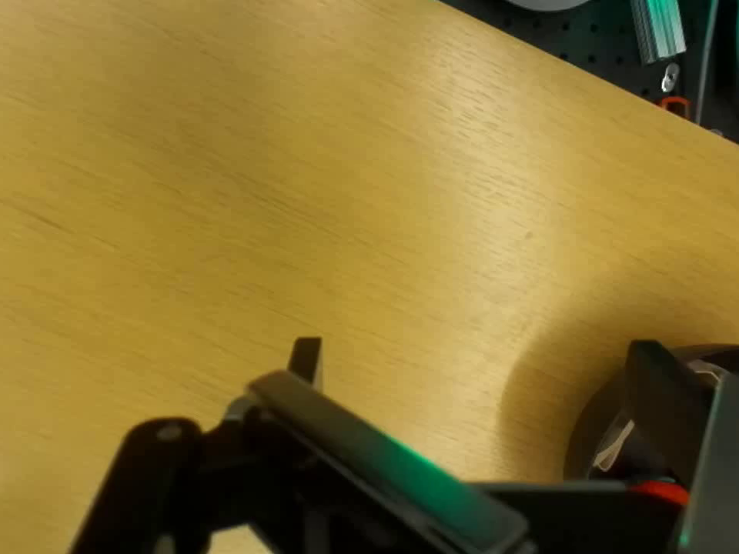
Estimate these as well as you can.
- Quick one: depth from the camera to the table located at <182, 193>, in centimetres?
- Around 32.4 centimetres.
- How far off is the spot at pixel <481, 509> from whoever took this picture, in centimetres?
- I'd estimate 7.7 centimetres.
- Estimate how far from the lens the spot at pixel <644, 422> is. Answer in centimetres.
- Depth: 15.1 centimetres.
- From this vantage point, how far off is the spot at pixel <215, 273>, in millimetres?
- Depth: 330 millimetres.
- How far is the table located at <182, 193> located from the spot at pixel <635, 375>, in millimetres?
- It's about 258 millimetres.
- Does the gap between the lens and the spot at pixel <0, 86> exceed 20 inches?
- Nope
